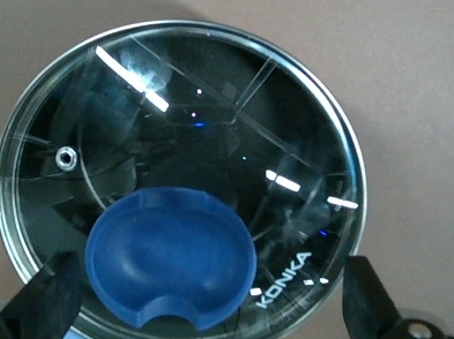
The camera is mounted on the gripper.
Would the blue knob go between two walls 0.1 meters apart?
yes
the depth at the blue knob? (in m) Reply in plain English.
The blue knob appears at a camera distance of 0.161 meters.
